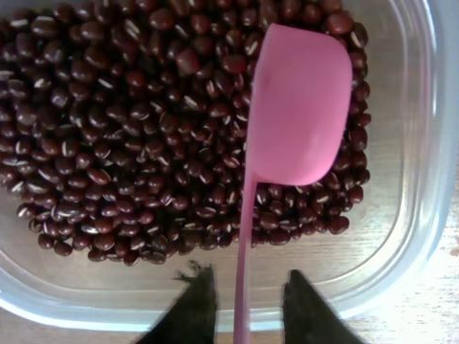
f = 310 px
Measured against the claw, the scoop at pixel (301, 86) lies right.
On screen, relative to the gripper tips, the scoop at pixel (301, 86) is higher.
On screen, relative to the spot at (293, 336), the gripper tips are higher.
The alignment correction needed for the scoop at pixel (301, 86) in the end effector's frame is 14 mm right and 57 mm up.
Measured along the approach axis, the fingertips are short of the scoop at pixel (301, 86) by 18 mm.
